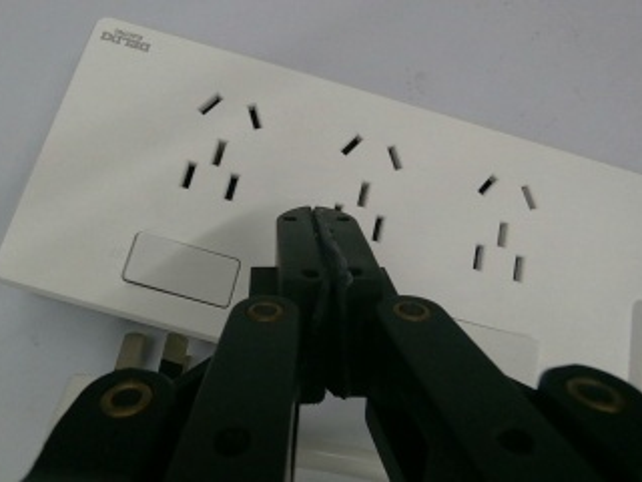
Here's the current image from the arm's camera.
Query: If this photo were mirrored left-to-right, would the plug then appear to the left of the power strip?
Result: No
Query: Knock the plug into the power strip: which way does the power strip go on camera, left or right?
Result: Right
